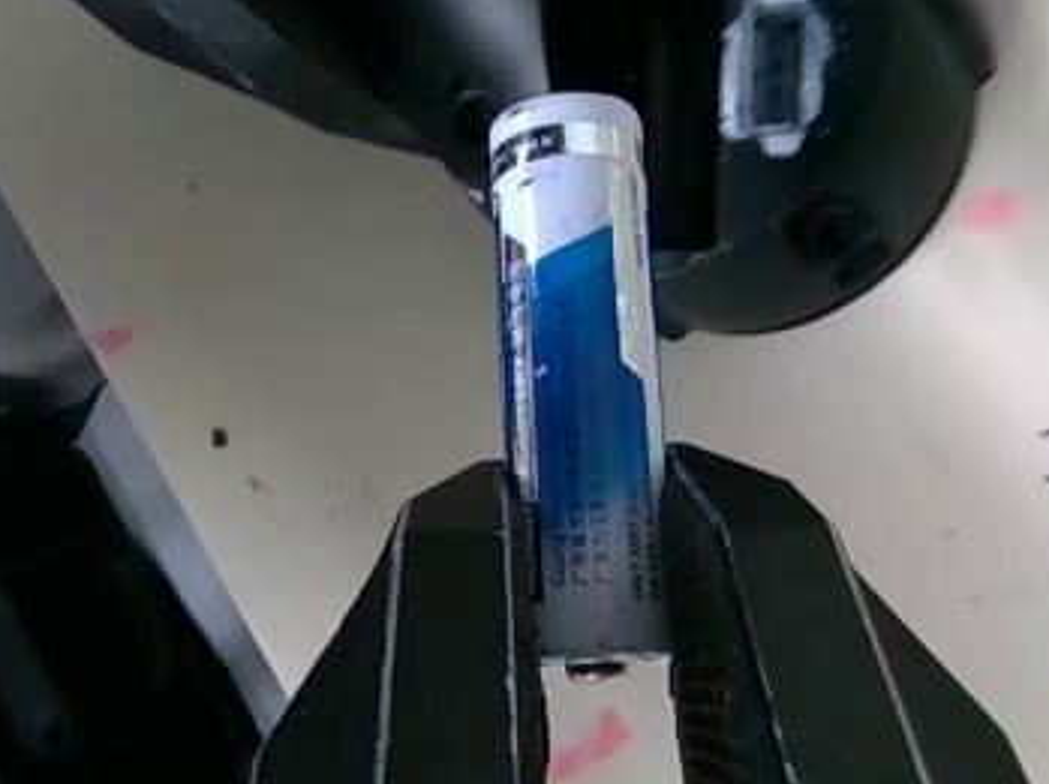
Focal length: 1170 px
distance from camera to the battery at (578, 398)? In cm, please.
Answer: about 9.0 cm
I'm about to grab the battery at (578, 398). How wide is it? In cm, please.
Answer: about 1.2 cm
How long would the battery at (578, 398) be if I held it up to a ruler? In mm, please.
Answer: about 48 mm
